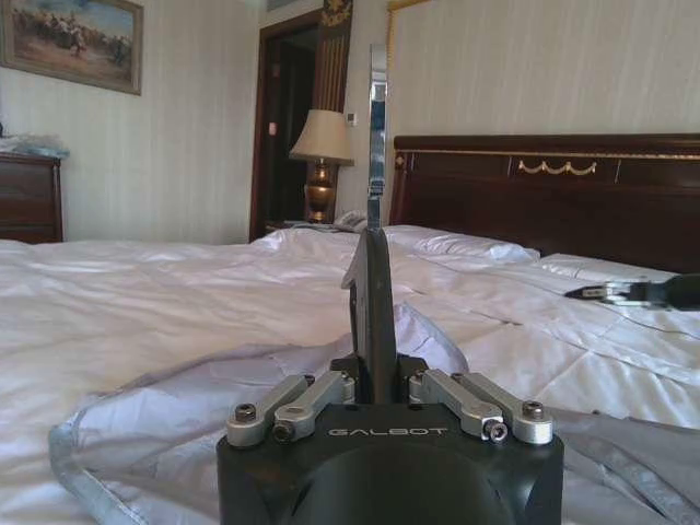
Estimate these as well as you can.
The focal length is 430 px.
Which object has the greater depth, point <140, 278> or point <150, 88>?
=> point <150, 88>
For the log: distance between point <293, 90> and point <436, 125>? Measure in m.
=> 1.86
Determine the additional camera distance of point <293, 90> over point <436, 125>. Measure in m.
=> 1.36
